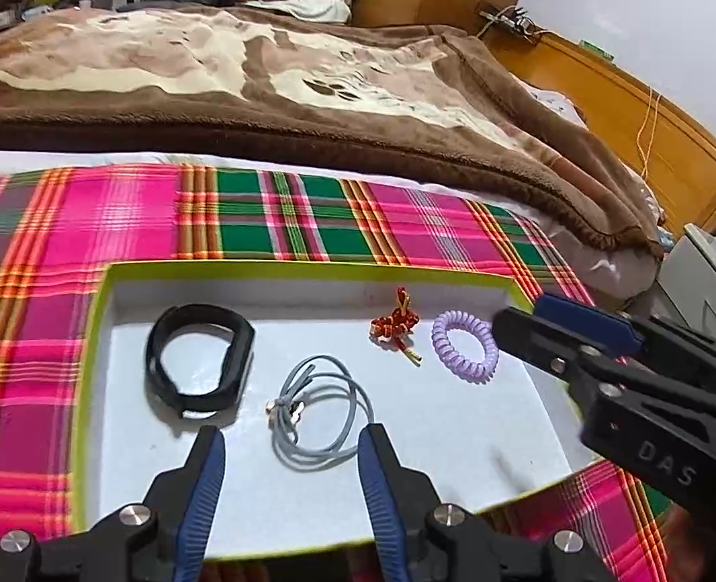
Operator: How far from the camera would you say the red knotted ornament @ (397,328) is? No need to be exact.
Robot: 0.25 meters
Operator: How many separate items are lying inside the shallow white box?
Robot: Four items
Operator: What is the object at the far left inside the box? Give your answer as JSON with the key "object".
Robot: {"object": "black wristband"}
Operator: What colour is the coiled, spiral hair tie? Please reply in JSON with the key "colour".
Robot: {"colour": "light purple"}
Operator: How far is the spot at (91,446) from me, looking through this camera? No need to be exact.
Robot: 0.14 meters
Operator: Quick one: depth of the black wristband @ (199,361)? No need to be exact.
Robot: 0.20 meters
